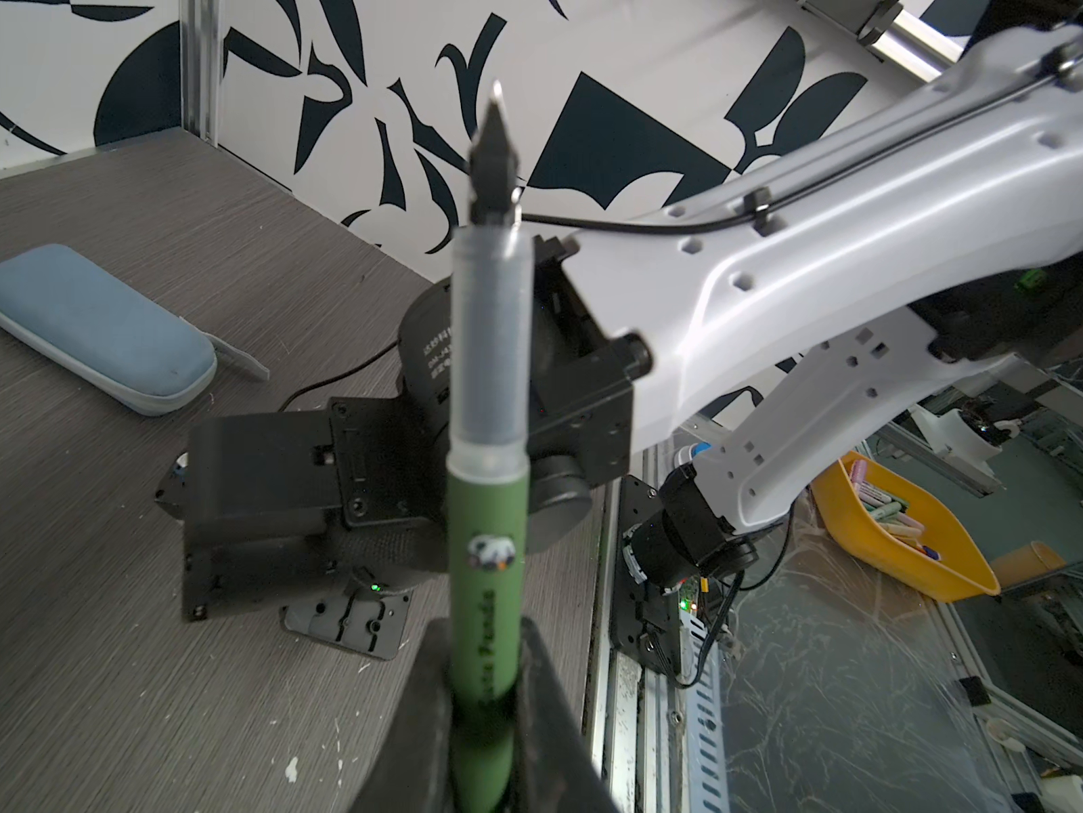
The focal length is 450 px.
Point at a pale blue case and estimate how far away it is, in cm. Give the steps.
Position in the image: (48, 295)
Edge pixels: (89, 382), (141, 294)
Span in pixels = sqrt((141 - 89)**2 + (382 - 294)**2) = 102 px
Physical span ~ 7.9 cm
Depth = focal length * physical span / span in pixels = 450 * 7.9 / 102 = 34.9 cm
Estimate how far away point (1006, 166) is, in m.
0.134
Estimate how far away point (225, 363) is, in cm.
42.8
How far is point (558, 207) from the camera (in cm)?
61.2
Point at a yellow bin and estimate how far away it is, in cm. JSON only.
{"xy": [959, 577], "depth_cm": 61.6}
